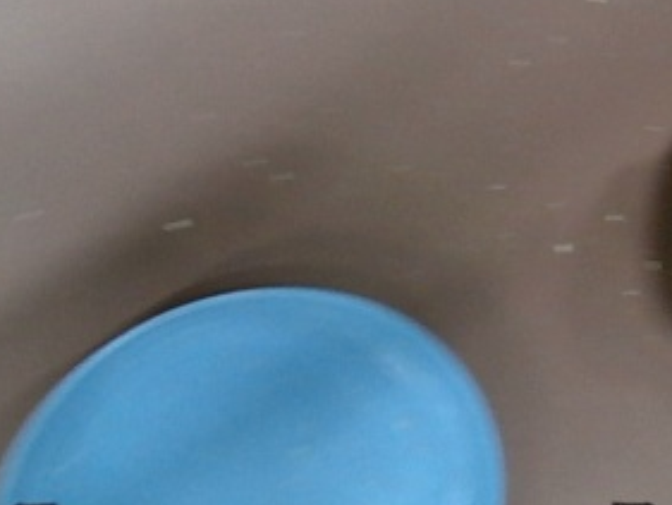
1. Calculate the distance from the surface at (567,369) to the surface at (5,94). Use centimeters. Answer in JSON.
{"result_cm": 26.1}
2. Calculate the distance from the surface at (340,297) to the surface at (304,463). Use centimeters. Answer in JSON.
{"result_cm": 7.9}
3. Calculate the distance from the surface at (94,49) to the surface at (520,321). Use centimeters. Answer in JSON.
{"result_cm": 20.9}
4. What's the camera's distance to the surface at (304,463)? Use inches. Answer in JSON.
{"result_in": 15.3}
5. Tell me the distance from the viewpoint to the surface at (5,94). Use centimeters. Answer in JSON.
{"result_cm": 33.2}
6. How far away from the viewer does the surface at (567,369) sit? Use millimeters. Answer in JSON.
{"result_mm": 417}
